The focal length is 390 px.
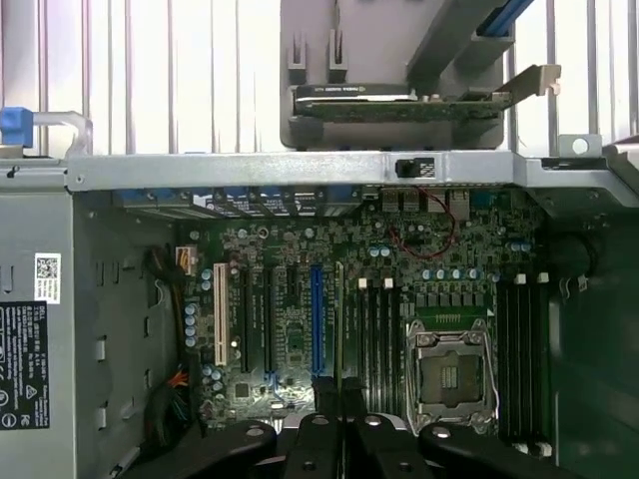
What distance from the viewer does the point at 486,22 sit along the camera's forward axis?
1.038ft

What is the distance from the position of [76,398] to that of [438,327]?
27.2 centimetres

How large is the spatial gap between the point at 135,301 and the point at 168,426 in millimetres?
100

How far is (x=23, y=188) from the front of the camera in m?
0.194

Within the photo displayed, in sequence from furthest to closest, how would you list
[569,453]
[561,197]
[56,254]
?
[569,453] → [561,197] → [56,254]

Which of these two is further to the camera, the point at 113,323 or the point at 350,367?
the point at 350,367

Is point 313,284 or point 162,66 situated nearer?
point 313,284

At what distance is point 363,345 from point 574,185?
0.671ft

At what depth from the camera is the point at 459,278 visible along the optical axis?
1.138 ft

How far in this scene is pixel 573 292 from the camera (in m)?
0.319

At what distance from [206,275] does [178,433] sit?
4.85 inches

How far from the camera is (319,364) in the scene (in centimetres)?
33.7

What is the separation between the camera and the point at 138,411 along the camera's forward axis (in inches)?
10.48

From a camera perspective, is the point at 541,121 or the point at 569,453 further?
the point at 541,121

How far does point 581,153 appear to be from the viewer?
8.45 inches

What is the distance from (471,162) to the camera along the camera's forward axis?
197mm

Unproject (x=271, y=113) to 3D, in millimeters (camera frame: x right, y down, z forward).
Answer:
(-44, -121, 363)

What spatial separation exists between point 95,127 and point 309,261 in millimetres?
234

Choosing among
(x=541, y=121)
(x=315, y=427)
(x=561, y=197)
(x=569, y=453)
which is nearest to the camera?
(x=315, y=427)

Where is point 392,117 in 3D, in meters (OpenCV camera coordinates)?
(0.060, -0.104, 0.320)

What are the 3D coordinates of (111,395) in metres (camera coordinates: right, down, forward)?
(-0.124, 0.090, 0.232)

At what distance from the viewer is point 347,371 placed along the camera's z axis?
34.2 cm

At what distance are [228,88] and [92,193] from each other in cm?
19.4
